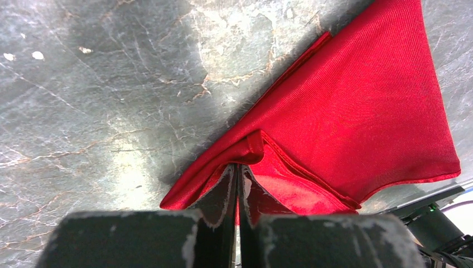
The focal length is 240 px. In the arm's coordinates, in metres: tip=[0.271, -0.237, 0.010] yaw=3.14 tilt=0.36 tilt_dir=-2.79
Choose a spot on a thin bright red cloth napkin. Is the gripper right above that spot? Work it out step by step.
Thin bright red cloth napkin: at (342, 136)
Where the gripper would land: (235, 162)
Gap right in the picture ≈ 0.081 m
Gap up in the picture ≈ -0.005 m (measured parallel to the ground, though from here the point appears above the landing spot)
Picture right, in the arm's axes = (cos(yaw), sin(yaw)) = (cos(3.14), sin(3.14)) = (-1.000, 0.002)
Picture up, in the arm's axes = (-sin(yaw), cos(yaw)) = (-0.002, -1.000)
Move = gap right × picture right + gap up × picture up = 0.081 × (-1.000, 0.002) + (-0.005) × (-0.002, -1.000) = (-0.081, 0.005) m
New position = tip + move = (0.271, -0.237) + (-0.081, 0.005) = (0.190, -0.232) m
Distance to move = √((-0.081)² + 0.005²) = 0.081 m
Lined up (within 0.02 m)? 0.081 ≥ 0.02, so no
